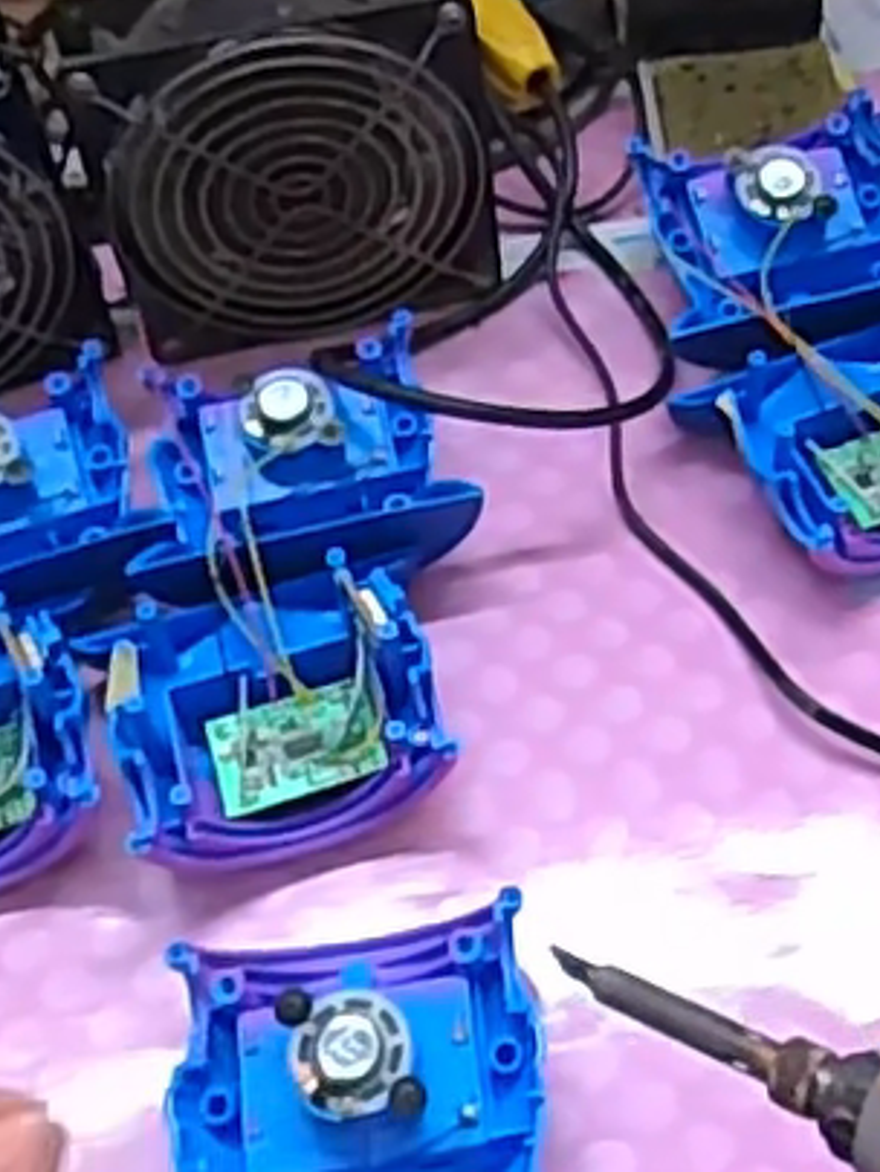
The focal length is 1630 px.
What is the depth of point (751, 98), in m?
0.587
